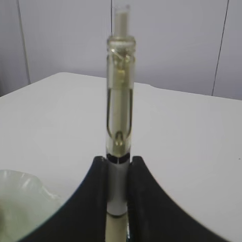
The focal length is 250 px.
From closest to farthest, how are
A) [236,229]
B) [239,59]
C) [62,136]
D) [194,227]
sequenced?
1. [194,227]
2. [236,229]
3. [62,136]
4. [239,59]

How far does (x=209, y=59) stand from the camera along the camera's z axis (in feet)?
2.78

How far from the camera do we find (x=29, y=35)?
1.14 meters

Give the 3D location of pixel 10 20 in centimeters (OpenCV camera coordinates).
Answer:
(-53.0, -47.9, 117.1)

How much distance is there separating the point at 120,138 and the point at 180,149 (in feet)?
1.51

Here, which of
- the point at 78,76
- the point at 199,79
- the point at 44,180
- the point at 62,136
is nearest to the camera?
the point at 44,180

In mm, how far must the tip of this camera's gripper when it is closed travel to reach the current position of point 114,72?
47

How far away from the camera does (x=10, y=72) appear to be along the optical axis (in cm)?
135.3

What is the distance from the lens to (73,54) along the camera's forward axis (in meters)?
1.07

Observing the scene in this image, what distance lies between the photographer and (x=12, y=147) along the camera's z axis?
0.56 meters

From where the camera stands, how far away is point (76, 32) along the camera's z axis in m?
1.02

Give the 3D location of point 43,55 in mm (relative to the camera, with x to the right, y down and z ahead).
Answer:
(-363, -306, 1150)

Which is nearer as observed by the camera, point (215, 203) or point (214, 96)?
point (215, 203)

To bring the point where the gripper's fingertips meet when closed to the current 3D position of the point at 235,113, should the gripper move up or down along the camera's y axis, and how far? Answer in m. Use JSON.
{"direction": "up", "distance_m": 0.043}

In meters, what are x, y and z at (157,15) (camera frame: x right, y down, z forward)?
(0.127, -0.367, 0.855)

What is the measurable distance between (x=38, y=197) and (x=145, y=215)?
1.105ft

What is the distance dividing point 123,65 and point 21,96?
2.683 feet

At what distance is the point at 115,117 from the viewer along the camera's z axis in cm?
10.2

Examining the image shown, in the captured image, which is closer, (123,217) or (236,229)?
(123,217)

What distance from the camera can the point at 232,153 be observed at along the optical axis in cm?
52.8

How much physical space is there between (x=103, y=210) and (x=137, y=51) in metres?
0.91

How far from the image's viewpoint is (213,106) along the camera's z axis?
74.6 cm

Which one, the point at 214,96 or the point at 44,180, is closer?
the point at 44,180

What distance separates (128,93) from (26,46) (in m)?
1.23

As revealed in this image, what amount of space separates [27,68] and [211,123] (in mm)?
962

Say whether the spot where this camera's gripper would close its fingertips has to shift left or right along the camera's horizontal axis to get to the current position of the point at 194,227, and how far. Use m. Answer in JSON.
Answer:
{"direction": "right", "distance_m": 0.021}

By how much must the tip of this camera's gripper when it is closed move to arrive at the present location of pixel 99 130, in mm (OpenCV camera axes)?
(-53, 4, 501)
